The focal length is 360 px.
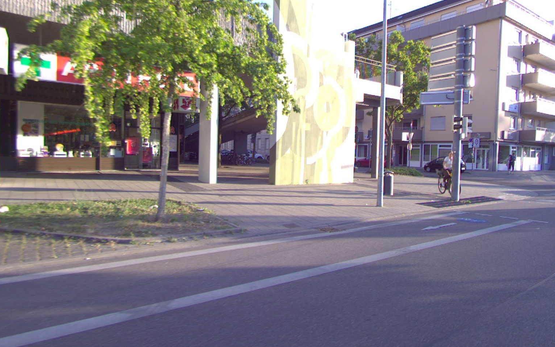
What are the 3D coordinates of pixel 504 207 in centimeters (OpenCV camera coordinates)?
(729, 105, 1145)

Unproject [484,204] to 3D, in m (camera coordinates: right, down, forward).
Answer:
(7.12, 1.01, 12.29)

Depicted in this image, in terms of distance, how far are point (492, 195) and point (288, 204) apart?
31.5 feet

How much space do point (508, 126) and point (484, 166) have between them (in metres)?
4.39

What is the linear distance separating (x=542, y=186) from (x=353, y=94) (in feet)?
37.9

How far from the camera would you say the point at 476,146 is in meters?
33.4

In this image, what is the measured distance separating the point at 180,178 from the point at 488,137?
3081 cm

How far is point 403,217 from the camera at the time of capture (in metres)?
9.38

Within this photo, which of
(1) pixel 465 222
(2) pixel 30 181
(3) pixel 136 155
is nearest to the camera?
(1) pixel 465 222

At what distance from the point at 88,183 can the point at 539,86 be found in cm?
4363

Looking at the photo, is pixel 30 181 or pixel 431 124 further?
pixel 431 124

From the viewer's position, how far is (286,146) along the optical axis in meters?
15.7

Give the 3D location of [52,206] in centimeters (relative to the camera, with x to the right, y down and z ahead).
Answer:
(-543, 75, 887)

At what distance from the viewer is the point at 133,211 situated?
8784mm

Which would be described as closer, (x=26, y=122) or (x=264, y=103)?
(x=264, y=103)

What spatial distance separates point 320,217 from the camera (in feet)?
29.5

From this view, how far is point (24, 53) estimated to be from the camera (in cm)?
582

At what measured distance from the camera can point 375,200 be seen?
11.9 m

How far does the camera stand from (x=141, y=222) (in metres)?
7.32

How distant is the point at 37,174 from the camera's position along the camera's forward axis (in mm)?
15526

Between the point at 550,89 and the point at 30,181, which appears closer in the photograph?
the point at 30,181

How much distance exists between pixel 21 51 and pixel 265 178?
1219cm

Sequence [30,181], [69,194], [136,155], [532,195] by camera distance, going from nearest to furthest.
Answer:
[69,194], [30,181], [532,195], [136,155]
